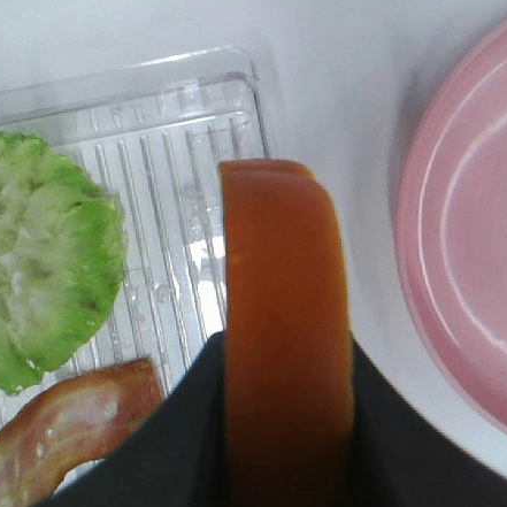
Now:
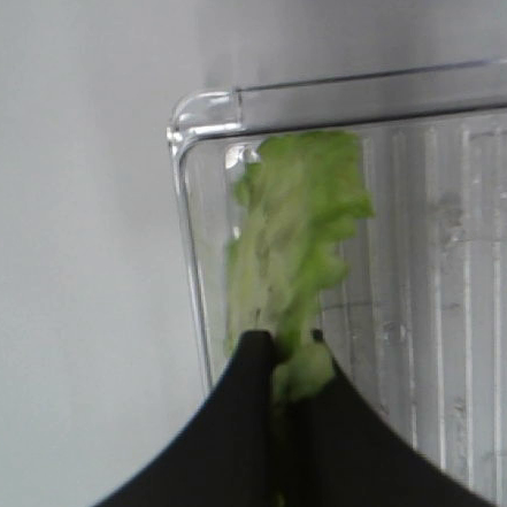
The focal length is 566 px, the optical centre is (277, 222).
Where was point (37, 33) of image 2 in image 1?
out of view
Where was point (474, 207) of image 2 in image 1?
[207, 187]
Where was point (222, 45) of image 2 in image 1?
[8, 86]
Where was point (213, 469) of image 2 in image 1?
on the gripper
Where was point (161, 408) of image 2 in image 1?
out of view
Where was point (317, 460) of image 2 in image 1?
on the gripper
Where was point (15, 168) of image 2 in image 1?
out of view
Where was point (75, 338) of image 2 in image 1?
out of view
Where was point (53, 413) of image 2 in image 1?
out of view
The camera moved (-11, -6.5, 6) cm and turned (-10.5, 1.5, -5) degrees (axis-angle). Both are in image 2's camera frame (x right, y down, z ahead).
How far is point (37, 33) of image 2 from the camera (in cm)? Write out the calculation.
Match in image 1: out of view, so can't triangulate
Depth: about 19.5 cm
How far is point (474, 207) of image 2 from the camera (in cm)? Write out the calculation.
Match in image 1: (207, 187)
Lens distortion: small
Without the rotation = (207, 187) rotated by (10.5, -1.5, 5) degrees = (198, 73)
Parallax in x = 198 - 474 = -276 px
Pixels from centre = 198 - 277 = -79 px
Depth = (focal length * move right - pixels from centre * move ahead) / parallax = (566 * (-11) - (-79) * 6) / (-276) = (-6226 - (-474)) / (-276) = -5752 / (-276) = 20.8 cm
